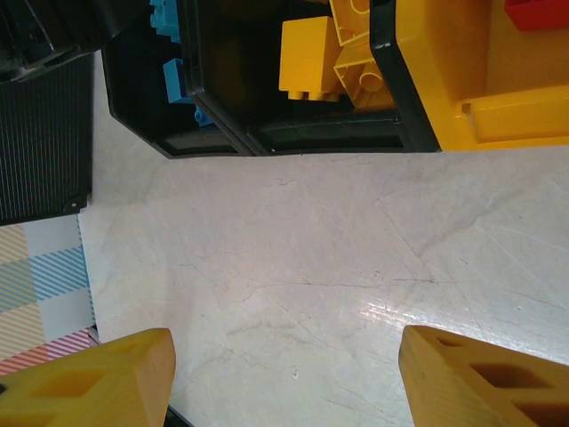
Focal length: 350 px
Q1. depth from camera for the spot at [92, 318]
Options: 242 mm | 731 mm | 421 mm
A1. 731 mm

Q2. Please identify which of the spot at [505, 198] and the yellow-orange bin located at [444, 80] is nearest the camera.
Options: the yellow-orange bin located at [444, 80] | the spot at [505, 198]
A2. the yellow-orange bin located at [444, 80]

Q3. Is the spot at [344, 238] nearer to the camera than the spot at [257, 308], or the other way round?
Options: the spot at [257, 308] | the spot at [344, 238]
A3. the spot at [344, 238]

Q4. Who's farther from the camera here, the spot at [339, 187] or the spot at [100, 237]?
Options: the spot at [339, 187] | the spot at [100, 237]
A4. the spot at [100, 237]

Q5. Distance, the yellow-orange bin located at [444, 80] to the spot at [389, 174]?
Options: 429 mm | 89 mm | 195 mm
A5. 89 mm

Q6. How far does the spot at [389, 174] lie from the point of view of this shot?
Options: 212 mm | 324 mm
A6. 212 mm

